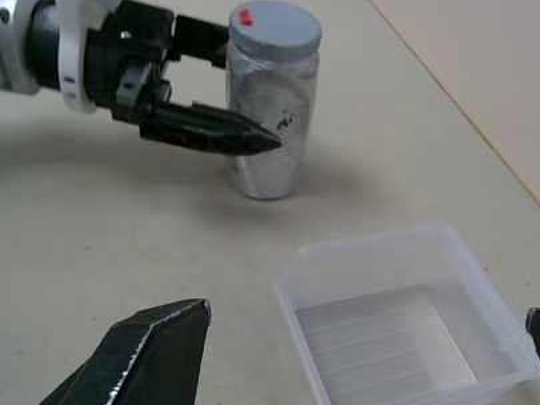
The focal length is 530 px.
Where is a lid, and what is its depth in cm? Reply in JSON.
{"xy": [270, 29], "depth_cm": 26.6}
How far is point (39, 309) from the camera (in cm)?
25.4
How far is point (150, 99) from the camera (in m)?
0.282
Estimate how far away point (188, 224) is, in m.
0.304
